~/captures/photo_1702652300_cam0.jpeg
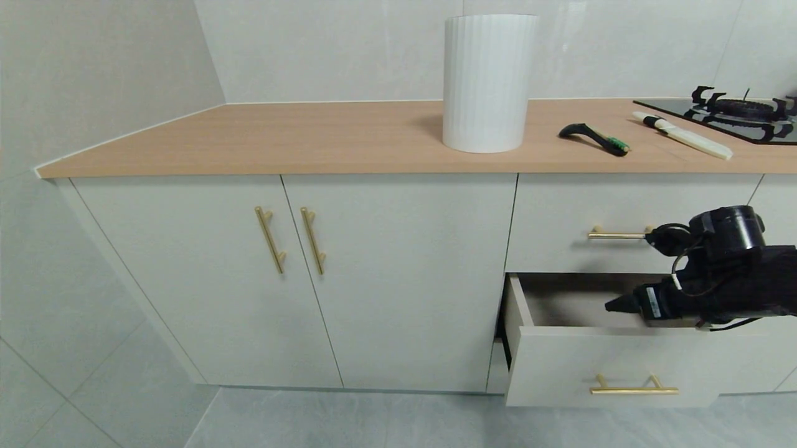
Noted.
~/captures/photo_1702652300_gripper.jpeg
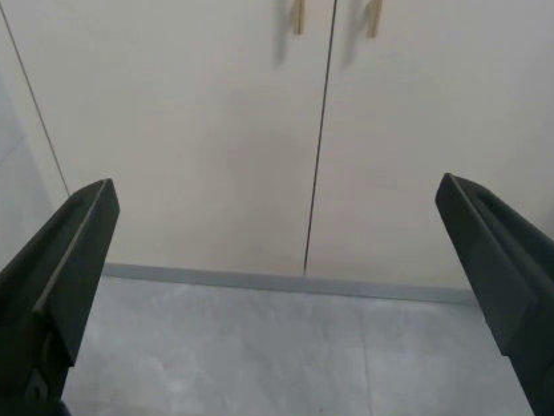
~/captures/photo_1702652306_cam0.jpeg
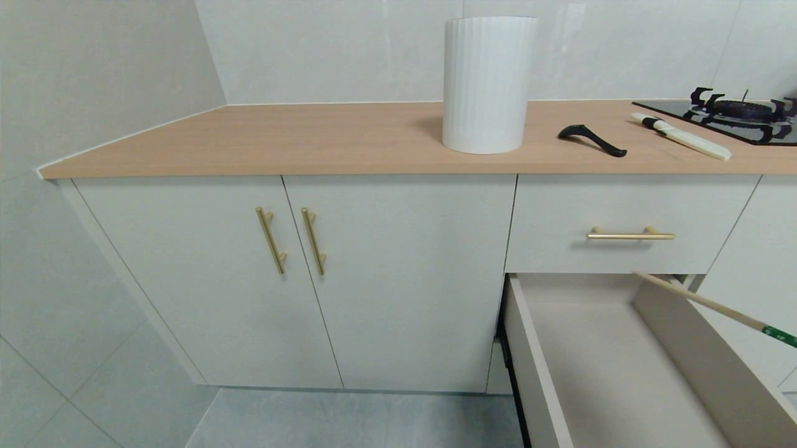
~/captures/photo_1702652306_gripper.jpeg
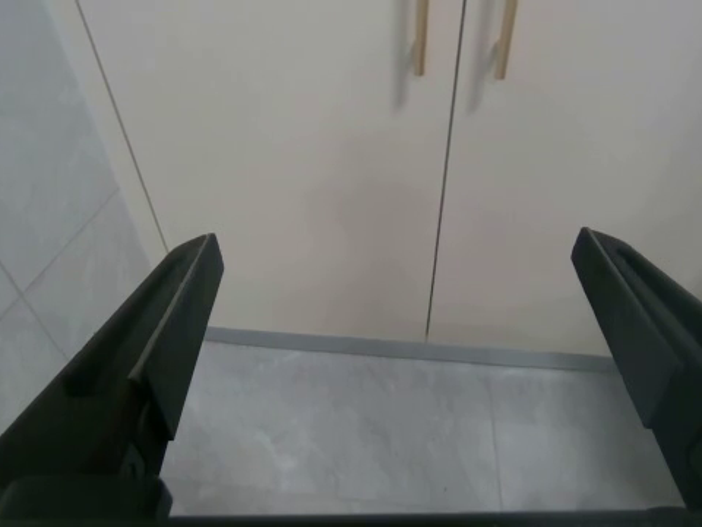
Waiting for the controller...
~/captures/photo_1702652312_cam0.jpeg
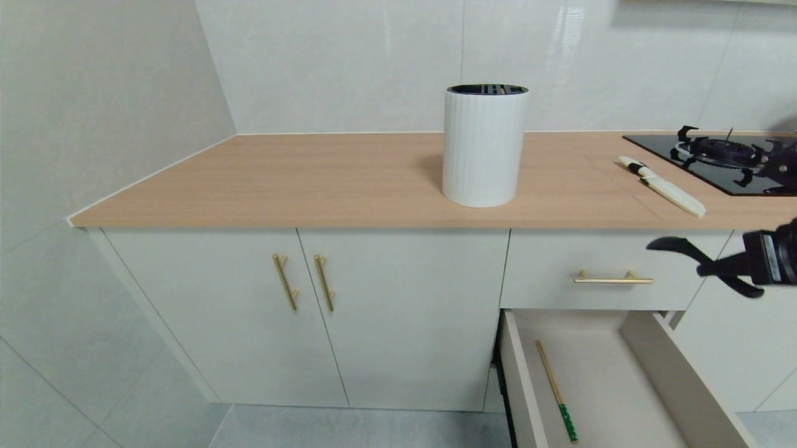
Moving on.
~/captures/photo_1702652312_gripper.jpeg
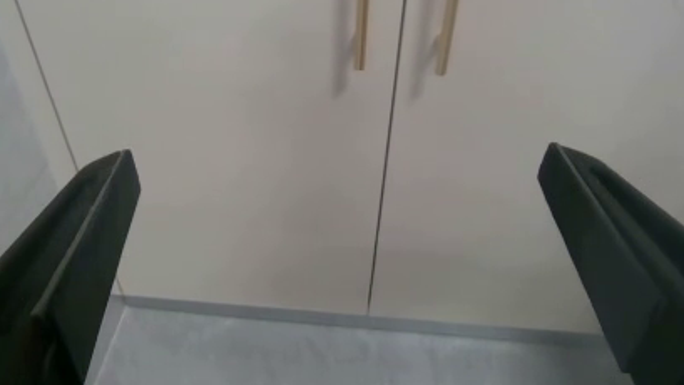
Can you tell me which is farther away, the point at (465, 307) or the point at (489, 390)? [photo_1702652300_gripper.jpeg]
The point at (465, 307)

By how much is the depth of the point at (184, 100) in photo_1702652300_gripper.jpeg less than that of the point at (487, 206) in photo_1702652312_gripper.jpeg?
0.141 metres

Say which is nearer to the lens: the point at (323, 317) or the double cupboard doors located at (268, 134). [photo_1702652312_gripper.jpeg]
The double cupboard doors located at (268, 134)

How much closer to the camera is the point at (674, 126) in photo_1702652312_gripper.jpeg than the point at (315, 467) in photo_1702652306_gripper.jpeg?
0.129 metres

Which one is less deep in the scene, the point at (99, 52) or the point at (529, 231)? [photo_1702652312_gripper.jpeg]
The point at (99, 52)

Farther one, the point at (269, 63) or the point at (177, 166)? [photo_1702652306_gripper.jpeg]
The point at (177, 166)

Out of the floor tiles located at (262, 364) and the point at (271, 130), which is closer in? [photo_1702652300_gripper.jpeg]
The point at (271, 130)

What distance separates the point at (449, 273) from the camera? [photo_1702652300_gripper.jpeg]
0.782 metres

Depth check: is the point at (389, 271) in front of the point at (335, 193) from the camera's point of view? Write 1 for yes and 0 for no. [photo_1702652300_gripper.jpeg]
0

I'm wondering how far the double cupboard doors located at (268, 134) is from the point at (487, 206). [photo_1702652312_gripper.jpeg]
0.293 metres

